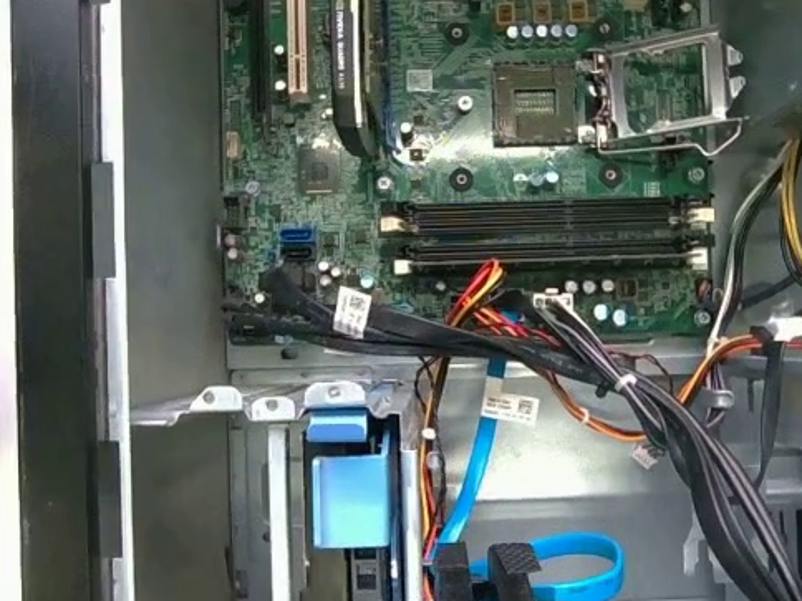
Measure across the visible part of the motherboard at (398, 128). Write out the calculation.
True span ~ 21.6 cm
Endpoints: (224, 128), (653, 128)
Span in the image = 653 - 224 = 429 px
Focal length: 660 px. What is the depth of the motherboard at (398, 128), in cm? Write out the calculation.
Depth = focal length * true span / span in the image = 660 * 21.6 / 429 = 33.2 cm
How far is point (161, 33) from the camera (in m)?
0.255
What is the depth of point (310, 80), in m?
0.326
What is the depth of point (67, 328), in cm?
17.2
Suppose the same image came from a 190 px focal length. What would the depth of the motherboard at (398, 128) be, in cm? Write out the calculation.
Depth = focal length * true span / span in the image = 190 * 21.6 / 429 = 9.6 cm
